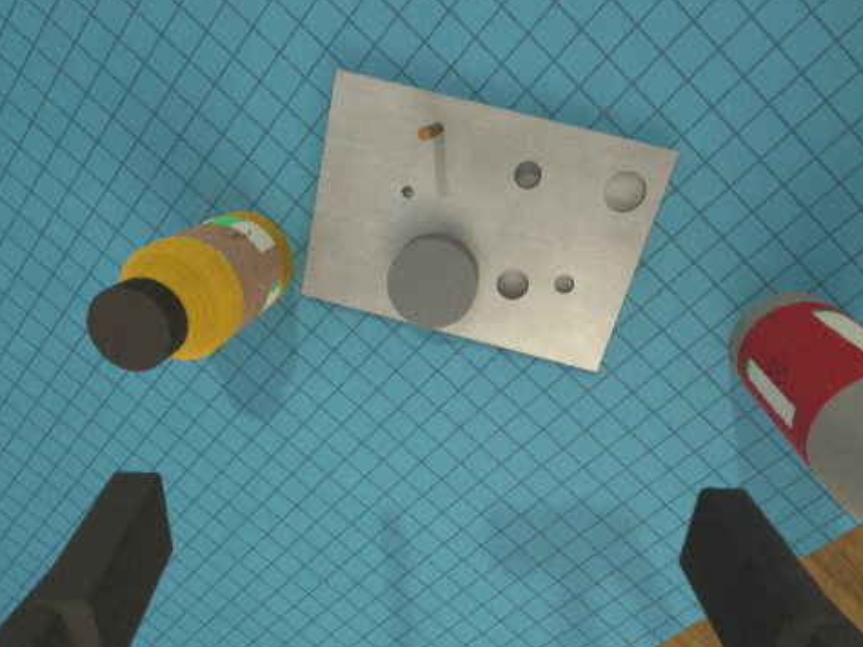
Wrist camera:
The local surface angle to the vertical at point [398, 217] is 90°.
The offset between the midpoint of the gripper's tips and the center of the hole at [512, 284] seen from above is 1.4 cm.
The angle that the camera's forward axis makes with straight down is 19°.
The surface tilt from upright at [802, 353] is 0°.
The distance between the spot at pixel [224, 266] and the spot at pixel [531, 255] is 12.8 cm.
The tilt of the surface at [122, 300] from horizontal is 0°.
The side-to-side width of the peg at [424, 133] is 0.5 cm.
